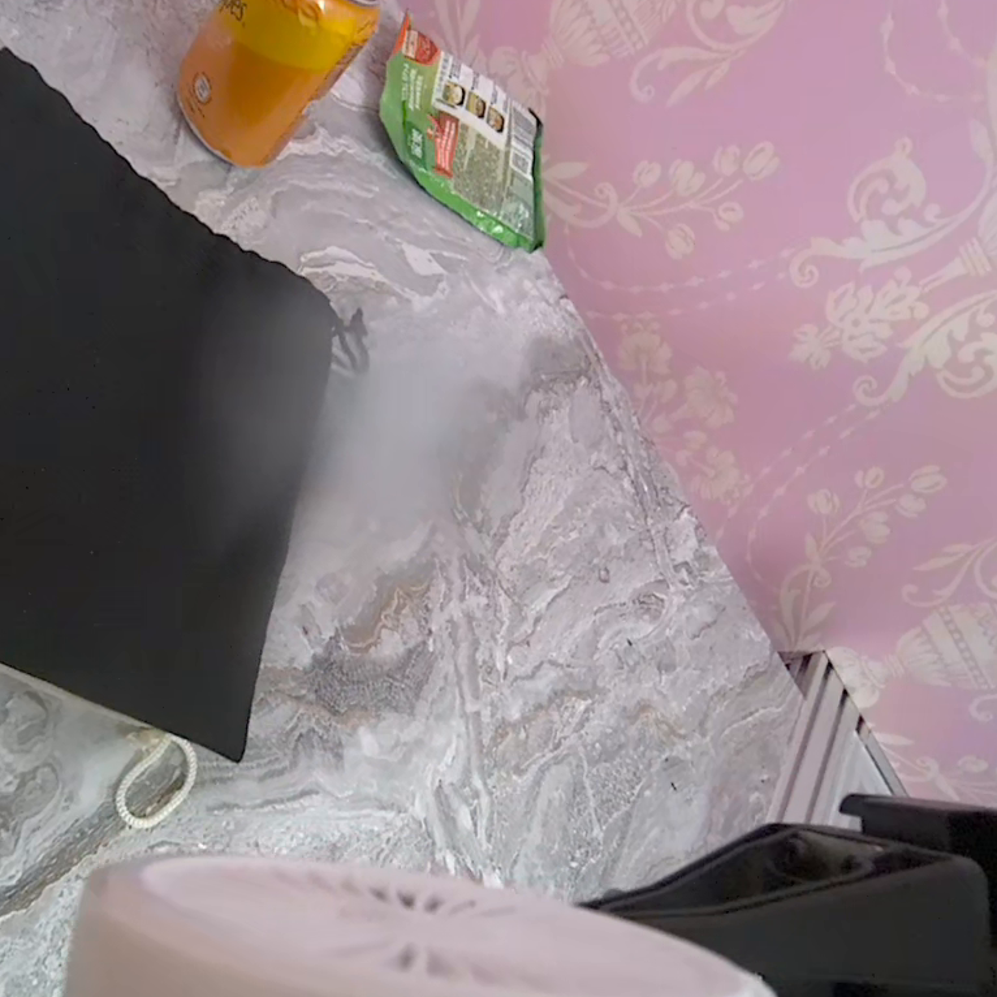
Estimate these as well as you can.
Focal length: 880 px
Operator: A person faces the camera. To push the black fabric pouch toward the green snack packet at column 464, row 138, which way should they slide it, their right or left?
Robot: left
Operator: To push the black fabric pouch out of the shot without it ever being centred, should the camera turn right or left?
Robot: right
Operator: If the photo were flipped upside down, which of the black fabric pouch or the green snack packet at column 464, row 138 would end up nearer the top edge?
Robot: the black fabric pouch
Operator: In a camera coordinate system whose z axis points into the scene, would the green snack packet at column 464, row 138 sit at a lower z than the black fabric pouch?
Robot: no
